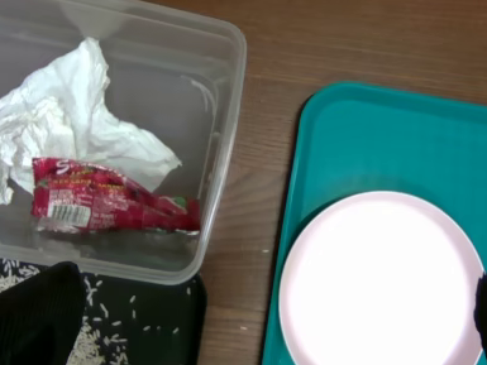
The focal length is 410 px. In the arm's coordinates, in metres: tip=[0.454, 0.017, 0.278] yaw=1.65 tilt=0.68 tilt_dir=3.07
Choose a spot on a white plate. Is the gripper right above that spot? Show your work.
White plate: pixel (383, 267)
Where the gripper would land: (240, 242)
Error right in the image: about 0.130 m
Error up in the image: about -0.020 m
Image right, in the arm's axes = (cos(yaw), sin(yaw)) = (cos(1.65), sin(1.65)) = (-0.079, 0.997)
Image up, in the arm's axes = (-sin(yaw), cos(yaw)) = (-0.997, -0.079)
Move = error right * image right + error up * image up = 0.130 * (-0.079, 0.997) + (-0.020) * (-0.997, -0.079) = (0.010, 0.131) m
Target = tip + move = (0.454, 0.017) + (0.010, 0.131) = (0.464, 0.148) m
Length of the move = sqrt(0.010^2 + 0.131^2) = 0.131 m
Lined up (within 0.02 m)? 0.131 >= 0.02, so no
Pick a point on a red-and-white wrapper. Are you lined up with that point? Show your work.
Red-and-white wrapper: pixel (87, 200)
Where the gripper would land: (240, 242)
Error right in the image: about -0.124 m
Error up in the image: about 0.033 m
Image right, in the arm's axes = (cos(yaw), sin(yaw)) = (cos(1.65), sin(1.65)) = (-0.079, 0.997)
Image up, in the arm's axes = (-sin(yaw), cos(yaw)) = (-0.997, -0.079)
Move = error right * image right + error up * image up = -0.124 * (-0.079, 0.997) + 0.033 * (-0.997, -0.079) = (-0.023, -0.126) m
Target = tip + move = (0.454, 0.017) + (-0.023, -0.126) = (0.431, -0.109) m
Length of the move = sqrt((-0.023)^2 + (-0.126)^2) = 0.128 m
Lined up (within 0.02 m)? 0.128 >= 0.02, so no
